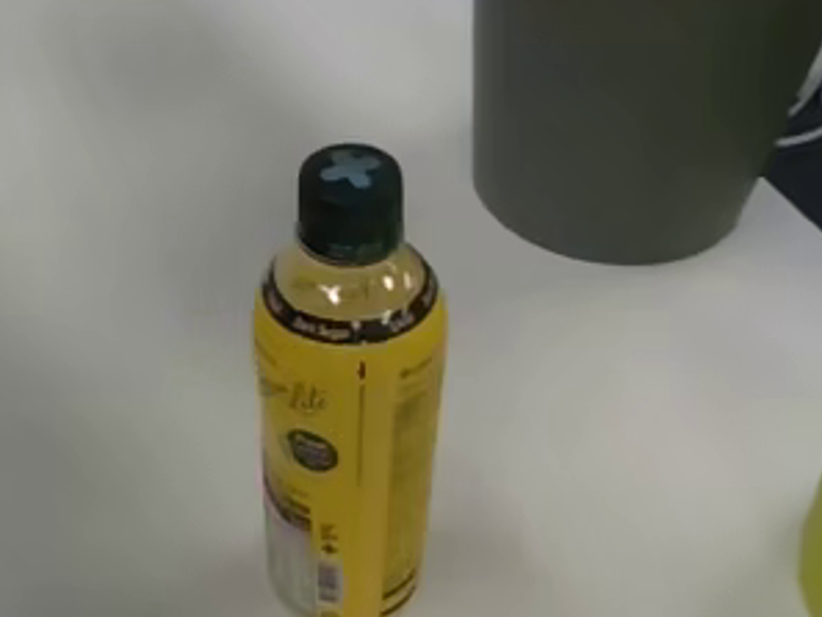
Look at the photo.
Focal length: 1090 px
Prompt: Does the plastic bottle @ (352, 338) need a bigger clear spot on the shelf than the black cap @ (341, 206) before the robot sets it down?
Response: yes

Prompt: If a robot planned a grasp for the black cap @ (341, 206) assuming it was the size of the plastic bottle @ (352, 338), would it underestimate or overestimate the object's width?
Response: overestimate

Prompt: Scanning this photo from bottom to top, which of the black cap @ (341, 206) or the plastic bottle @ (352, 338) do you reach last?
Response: the black cap

